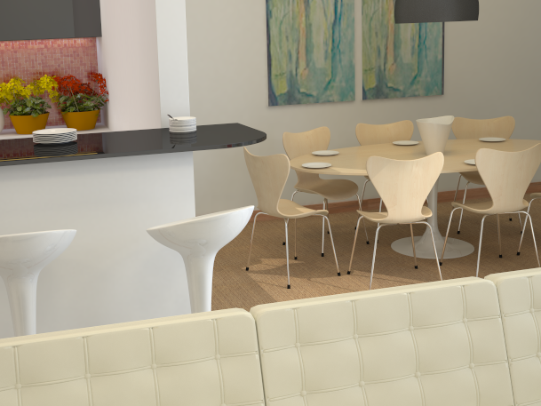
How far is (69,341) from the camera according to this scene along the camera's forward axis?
209cm

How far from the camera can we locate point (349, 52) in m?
7.07

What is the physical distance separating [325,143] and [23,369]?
4.62 m

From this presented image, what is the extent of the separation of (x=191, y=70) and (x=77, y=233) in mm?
3423

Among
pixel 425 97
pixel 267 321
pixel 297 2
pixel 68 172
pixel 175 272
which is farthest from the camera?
pixel 425 97

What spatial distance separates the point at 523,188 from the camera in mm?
5352

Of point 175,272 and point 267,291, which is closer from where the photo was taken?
point 175,272

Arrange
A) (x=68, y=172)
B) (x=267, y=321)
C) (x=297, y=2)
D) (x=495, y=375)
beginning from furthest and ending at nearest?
(x=297, y=2) > (x=68, y=172) > (x=495, y=375) > (x=267, y=321)

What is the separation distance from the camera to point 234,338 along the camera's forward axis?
223 centimetres

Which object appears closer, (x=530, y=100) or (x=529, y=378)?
(x=529, y=378)

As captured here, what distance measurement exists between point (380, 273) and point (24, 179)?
2.98 metres

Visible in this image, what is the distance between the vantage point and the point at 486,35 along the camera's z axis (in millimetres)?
7518

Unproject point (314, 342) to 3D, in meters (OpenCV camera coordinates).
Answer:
(0.13, 0.40, 2.31)

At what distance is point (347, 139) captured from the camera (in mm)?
7251

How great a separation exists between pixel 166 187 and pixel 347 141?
154 inches

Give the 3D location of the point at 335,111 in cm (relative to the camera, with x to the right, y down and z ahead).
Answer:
(58, -83, 716)

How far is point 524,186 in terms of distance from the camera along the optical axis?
535cm

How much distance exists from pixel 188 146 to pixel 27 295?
0.95 metres

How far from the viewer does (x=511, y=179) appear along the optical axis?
5.28 m

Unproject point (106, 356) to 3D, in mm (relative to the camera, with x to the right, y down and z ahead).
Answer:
(-443, 414, 2116)

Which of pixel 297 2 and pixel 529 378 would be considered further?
pixel 297 2

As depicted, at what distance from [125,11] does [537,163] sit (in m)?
2.86

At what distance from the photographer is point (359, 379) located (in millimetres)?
2351
